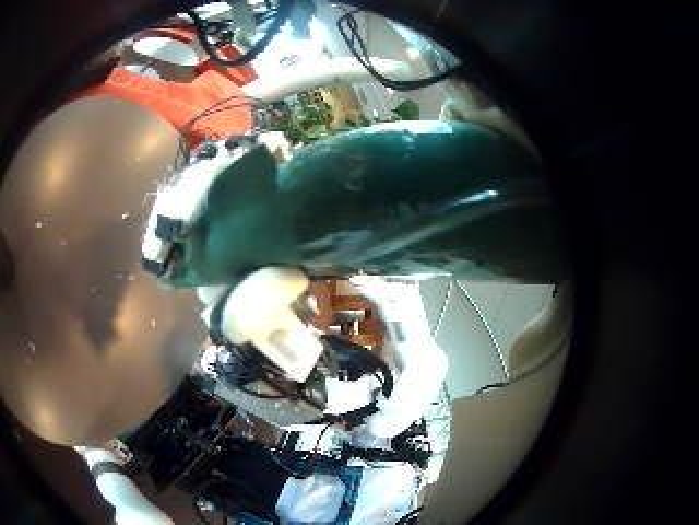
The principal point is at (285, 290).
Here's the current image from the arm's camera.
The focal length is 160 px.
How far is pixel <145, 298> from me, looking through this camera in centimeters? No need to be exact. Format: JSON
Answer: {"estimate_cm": 31}
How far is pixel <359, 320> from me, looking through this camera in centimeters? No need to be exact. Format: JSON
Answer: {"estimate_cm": 615}
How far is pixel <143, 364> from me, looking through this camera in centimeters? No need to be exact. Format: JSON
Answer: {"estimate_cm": 28}
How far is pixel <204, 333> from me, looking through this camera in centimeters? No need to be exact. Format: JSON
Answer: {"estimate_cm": 46}
